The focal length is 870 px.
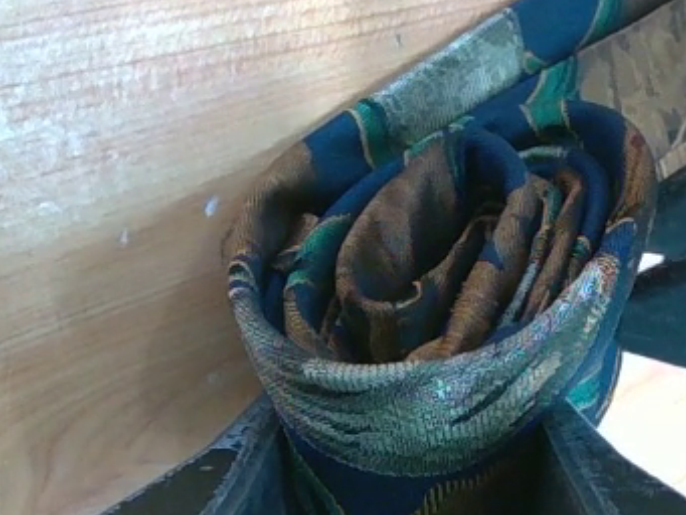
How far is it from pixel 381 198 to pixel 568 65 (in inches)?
2.49

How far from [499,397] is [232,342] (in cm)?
5.8

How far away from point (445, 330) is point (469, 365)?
0.78 inches

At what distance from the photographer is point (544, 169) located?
0.141 meters

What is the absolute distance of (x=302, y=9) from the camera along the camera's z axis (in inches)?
5.66

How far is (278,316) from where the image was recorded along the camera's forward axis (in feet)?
0.399

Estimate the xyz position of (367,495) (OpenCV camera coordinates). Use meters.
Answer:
(0.003, 0.031, 0.112)

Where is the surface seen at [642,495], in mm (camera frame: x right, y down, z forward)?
(33, 26, 93)

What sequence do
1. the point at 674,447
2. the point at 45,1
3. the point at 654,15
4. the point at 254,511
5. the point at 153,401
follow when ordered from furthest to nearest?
the point at 674,447 > the point at 654,15 > the point at 153,401 > the point at 45,1 > the point at 254,511

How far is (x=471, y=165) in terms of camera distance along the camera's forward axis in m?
0.143

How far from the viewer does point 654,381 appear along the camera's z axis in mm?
240

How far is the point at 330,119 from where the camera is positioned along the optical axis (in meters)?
0.151

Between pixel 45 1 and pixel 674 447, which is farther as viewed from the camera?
pixel 674 447

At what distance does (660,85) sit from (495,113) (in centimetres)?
5.2

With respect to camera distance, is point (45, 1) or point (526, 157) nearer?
point (45, 1)

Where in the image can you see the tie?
(439, 292)

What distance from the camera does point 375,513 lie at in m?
0.113

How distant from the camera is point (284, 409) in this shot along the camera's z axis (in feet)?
0.364
